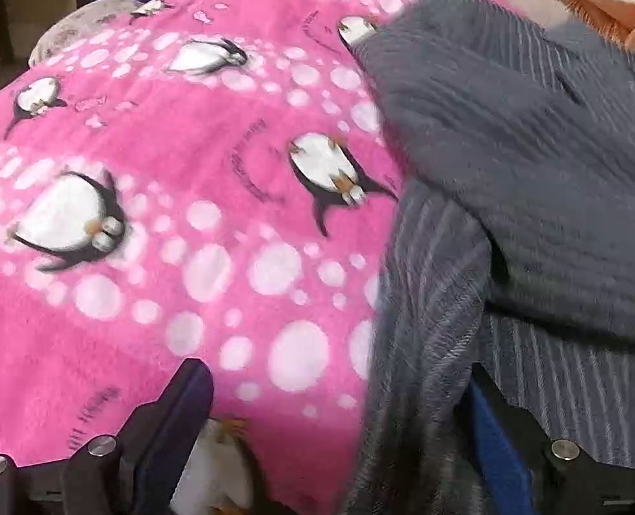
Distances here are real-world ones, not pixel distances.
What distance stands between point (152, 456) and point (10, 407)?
2.60 inches

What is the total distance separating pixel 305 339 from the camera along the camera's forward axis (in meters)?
0.125

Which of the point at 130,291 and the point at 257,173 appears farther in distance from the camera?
the point at 257,173

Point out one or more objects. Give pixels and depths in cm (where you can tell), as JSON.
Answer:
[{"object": "orange cloth", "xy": [623, 15], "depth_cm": 47.2}, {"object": "grey striped jacket", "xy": [584, 210]}, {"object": "pink penguin blanket", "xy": [129, 249], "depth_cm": 13.5}]

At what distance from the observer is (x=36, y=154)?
0.161 meters

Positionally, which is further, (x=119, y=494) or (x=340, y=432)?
(x=340, y=432)

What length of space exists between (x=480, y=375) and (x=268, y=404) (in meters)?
0.062

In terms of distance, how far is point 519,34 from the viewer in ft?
0.788

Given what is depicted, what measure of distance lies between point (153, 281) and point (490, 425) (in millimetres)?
112

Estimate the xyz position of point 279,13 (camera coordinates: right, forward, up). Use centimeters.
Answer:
(-3.0, 25.5, 17.9)

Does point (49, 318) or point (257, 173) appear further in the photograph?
point (257, 173)

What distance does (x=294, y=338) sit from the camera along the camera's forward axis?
0.125m

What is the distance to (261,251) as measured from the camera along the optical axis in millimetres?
144

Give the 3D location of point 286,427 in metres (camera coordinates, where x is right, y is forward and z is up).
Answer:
(-0.009, 0.107, -0.048)

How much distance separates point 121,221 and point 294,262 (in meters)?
0.070

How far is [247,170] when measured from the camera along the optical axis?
167mm

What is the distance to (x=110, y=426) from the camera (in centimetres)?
9.7

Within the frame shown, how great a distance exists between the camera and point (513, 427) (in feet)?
0.261
